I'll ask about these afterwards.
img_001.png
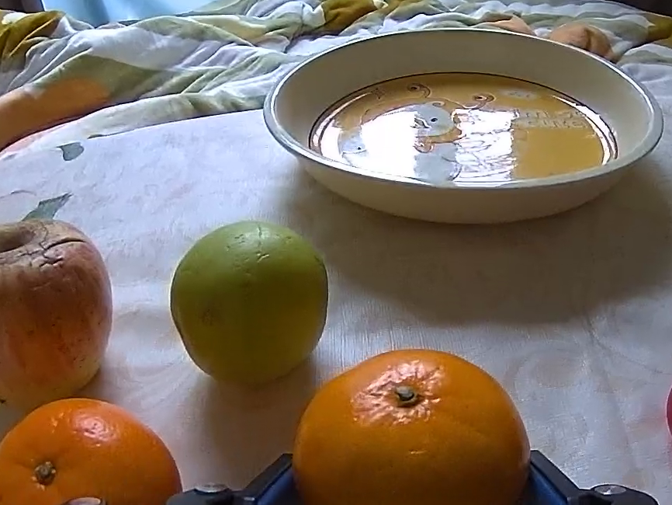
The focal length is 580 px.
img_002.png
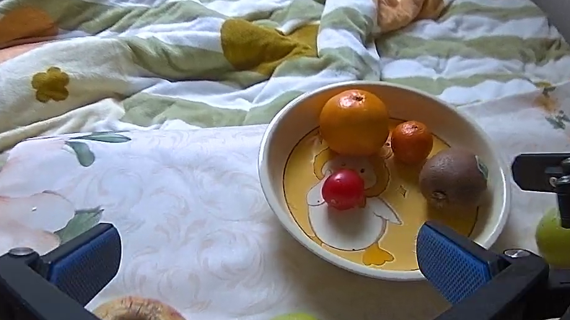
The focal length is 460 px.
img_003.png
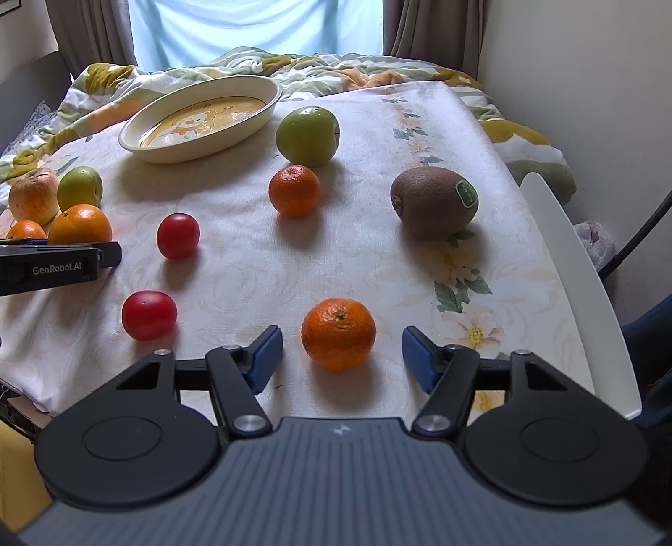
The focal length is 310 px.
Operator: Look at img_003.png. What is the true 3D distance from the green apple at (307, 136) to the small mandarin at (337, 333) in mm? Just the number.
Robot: 162
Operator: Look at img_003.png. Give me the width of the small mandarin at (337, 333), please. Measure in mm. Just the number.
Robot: 34
